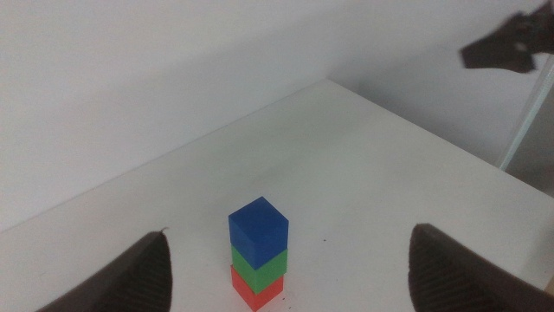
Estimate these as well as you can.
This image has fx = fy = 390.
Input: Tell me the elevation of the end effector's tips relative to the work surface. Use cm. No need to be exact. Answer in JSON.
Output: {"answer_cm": 40}
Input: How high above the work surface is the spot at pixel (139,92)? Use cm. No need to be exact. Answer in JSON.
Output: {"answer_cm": 14}
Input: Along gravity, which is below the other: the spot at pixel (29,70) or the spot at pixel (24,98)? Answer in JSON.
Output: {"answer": "spot at pixel (24,98)"}
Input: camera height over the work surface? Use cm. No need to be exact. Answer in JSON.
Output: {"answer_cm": 50}
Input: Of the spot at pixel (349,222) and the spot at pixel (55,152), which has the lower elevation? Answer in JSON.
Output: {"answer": "spot at pixel (349,222)"}
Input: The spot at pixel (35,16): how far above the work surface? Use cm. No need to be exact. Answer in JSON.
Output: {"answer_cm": 30}
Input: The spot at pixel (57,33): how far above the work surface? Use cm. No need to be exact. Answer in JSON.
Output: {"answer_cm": 27}
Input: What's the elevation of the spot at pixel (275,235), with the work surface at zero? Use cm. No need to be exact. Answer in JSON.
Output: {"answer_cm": 14}
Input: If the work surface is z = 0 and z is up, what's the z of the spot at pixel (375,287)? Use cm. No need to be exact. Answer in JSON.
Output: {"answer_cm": 0}
